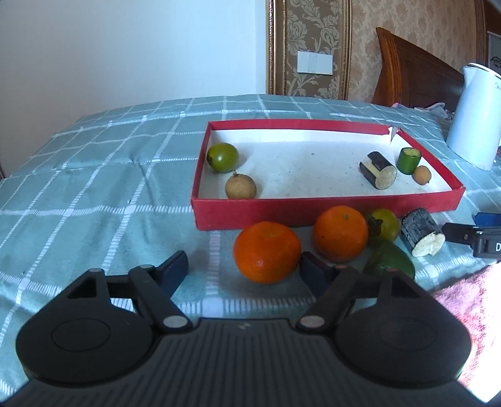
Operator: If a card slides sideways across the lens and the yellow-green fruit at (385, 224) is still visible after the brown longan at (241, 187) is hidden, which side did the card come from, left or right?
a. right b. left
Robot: b
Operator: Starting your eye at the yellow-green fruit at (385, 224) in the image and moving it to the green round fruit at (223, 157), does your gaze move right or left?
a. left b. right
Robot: a
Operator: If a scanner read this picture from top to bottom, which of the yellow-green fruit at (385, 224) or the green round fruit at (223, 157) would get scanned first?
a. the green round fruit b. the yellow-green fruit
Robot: a
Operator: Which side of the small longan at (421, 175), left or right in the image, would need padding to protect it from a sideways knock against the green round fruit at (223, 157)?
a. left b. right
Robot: a
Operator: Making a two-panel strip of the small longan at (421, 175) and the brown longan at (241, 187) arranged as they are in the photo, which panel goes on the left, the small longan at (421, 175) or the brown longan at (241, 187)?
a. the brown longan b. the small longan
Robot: a
